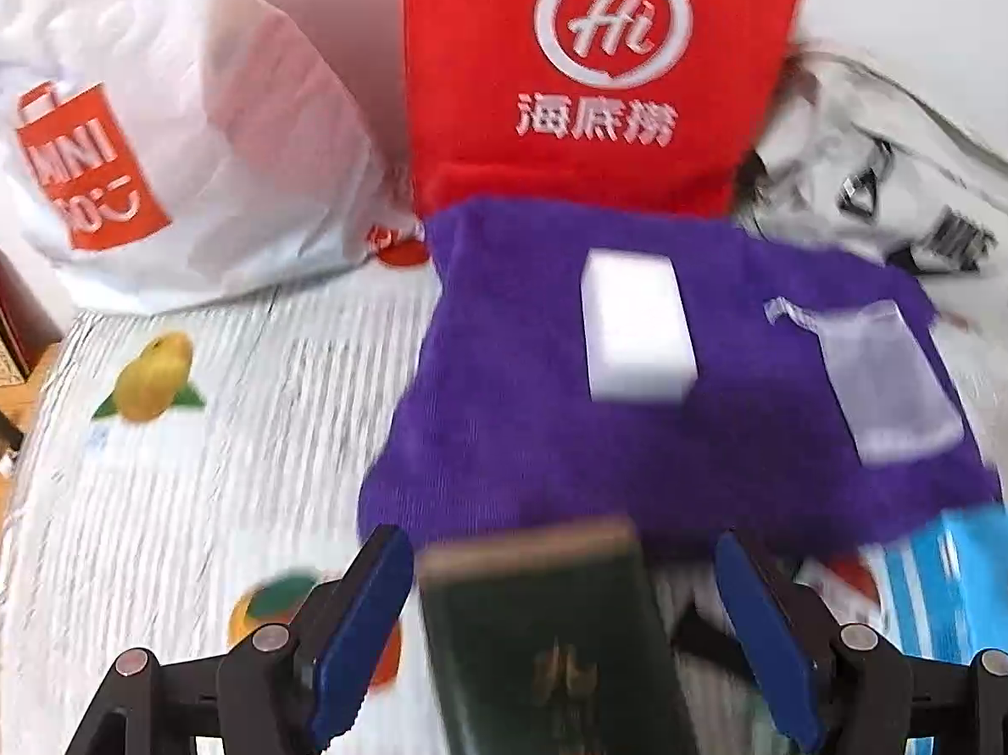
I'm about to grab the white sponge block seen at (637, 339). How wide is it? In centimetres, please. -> 5.5 cm
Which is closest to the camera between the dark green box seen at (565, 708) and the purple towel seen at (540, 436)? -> the dark green box
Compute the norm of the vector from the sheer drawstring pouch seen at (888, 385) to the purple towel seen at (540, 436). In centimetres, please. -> 23.2 cm
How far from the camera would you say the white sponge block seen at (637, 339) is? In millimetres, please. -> 259 mm
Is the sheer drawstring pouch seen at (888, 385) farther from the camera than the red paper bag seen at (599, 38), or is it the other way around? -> the sheer drawstring pouch
